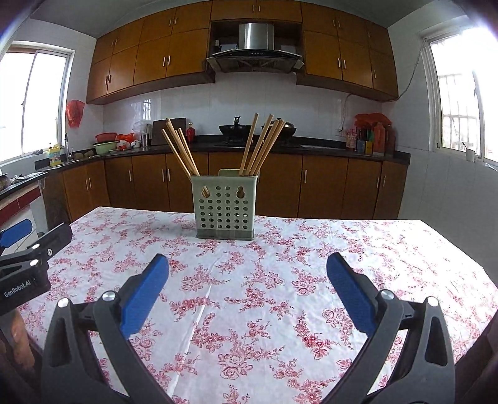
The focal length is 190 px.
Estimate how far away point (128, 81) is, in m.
1.40
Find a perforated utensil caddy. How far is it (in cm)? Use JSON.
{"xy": [223, 215], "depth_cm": 39.2}
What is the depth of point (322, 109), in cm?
179.2
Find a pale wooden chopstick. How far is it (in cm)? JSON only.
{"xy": [258, 145], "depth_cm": 32.4}
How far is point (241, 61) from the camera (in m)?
1.40
